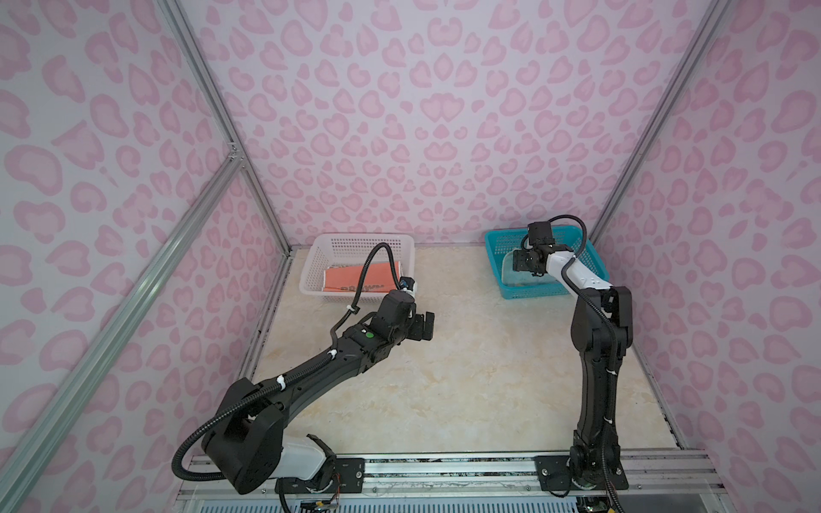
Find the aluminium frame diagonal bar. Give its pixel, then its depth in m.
(232, 161), 0.904 m
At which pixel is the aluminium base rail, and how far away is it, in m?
(654, 480), 0.743 m
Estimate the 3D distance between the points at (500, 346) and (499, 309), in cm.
13.8
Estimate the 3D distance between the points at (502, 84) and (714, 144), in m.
0.519
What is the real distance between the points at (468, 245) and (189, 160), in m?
0.891
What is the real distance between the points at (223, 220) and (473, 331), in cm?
80.5
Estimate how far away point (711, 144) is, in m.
0.759
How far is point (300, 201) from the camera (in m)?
1.109
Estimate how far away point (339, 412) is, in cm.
84.7
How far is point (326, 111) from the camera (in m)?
0.887
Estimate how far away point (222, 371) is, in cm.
89.4
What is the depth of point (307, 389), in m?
0.476
